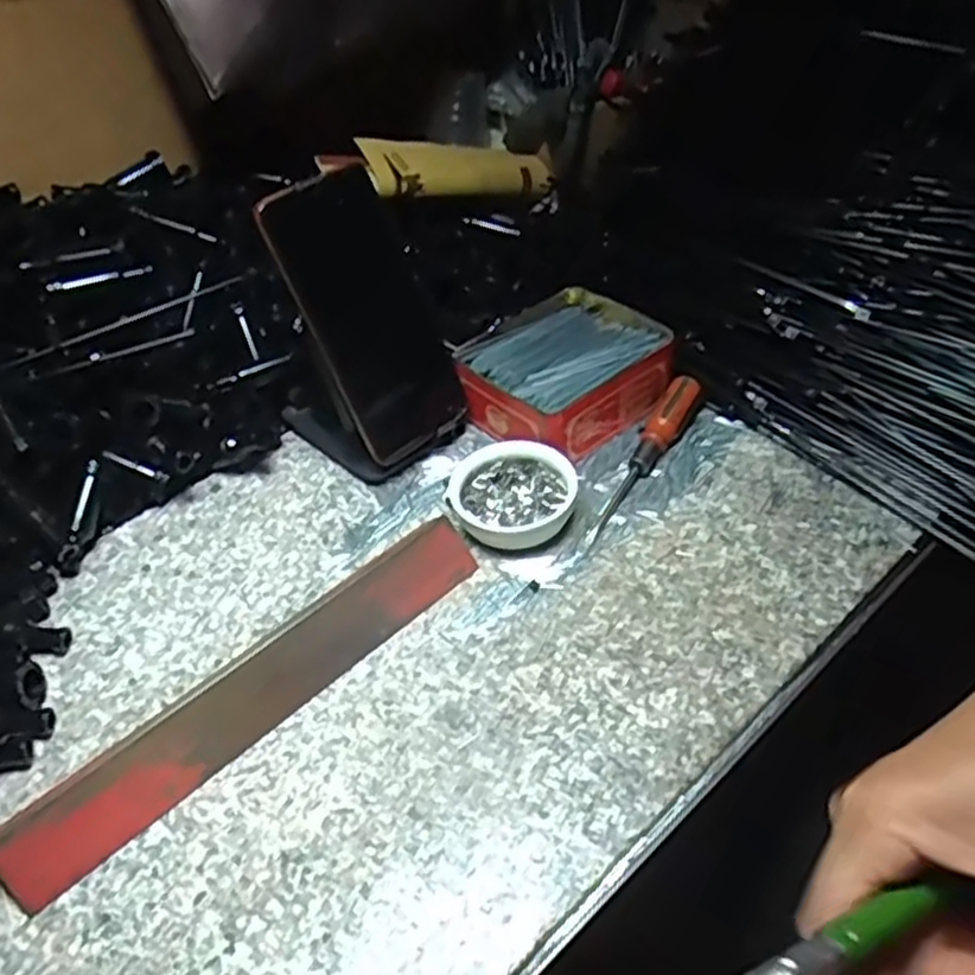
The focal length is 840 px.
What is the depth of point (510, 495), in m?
0.475
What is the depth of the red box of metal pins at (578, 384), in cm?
55.6
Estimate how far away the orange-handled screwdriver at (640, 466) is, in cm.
50.7
